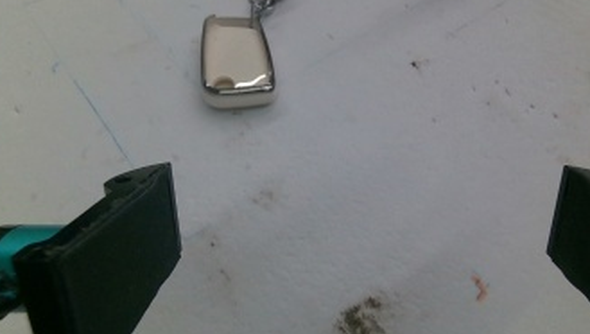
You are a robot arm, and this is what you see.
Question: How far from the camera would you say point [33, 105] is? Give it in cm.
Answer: 23 cm.

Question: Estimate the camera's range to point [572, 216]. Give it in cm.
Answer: 8 cm.

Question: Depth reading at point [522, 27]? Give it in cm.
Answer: 26 cm.

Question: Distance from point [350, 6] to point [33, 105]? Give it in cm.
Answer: 21 cm.

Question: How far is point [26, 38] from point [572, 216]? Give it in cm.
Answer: 30 cm.

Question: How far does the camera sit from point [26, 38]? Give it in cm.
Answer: 25 cm.

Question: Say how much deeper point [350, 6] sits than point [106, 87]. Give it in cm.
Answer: 4 cm.

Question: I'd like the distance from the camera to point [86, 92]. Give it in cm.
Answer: 23 cm.

